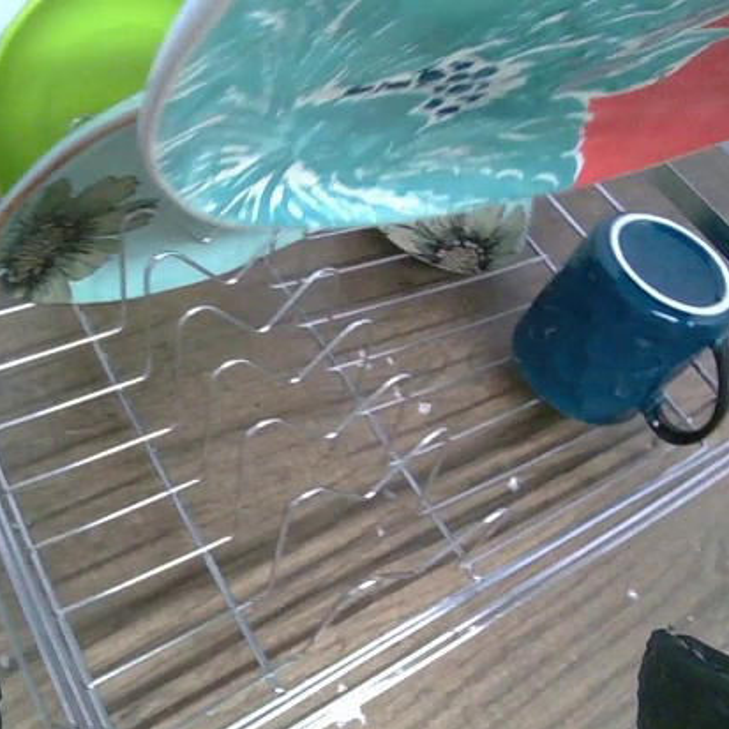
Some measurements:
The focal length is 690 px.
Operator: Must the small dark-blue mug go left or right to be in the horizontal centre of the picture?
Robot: left
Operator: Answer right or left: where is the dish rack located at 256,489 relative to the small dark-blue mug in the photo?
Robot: left
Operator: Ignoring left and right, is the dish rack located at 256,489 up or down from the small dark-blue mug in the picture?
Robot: down
